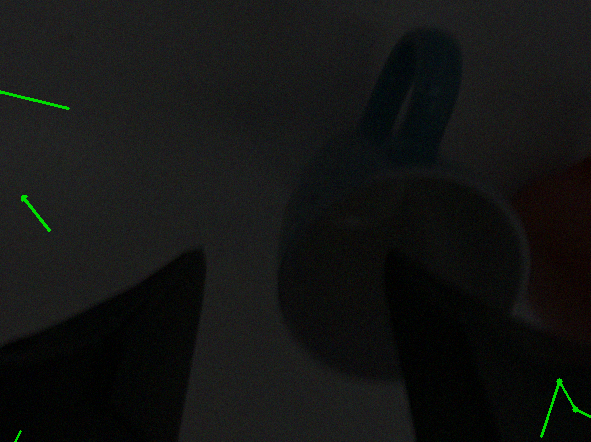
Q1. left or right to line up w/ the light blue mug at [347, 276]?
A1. right

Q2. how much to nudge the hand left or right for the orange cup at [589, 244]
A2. 121 mm to the right

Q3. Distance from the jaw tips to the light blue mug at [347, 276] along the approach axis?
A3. 19 mm

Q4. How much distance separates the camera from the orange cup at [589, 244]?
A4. 185 mm

